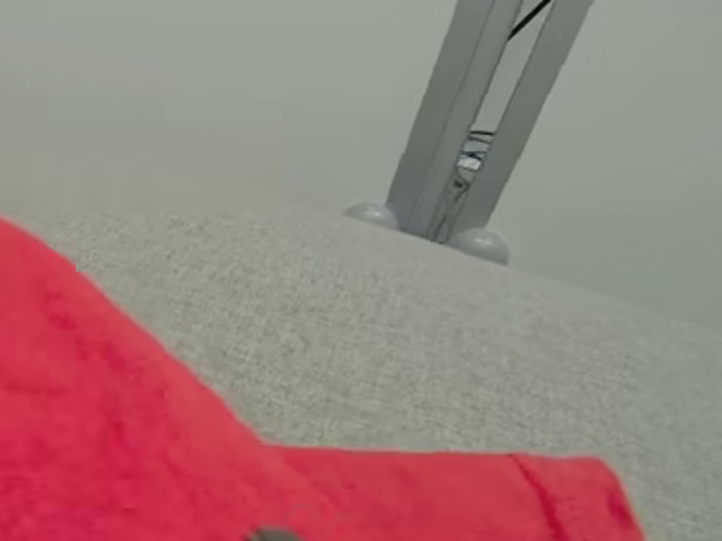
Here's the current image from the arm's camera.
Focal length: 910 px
**Estimate the distance between the camera and the surface at (641, 386). I need it in cm. Roughly is fine. Say it as you would aloud.**
thirty-one centimetres

**Depth to the surface at (606, 65), please. I need it in cm. Roughly is fine. Say it as you would aloud.**
sixty-one centimetres

**Give me the depth of the surface at (617, 205). I need it in cm. Roughly is fine. Say it as you would aloud.**
sixty-five centimetres

**Which has more distance from the camera: the surface at (152, 305) or the surface at (530, 104)?**
the surface at (530, 104)

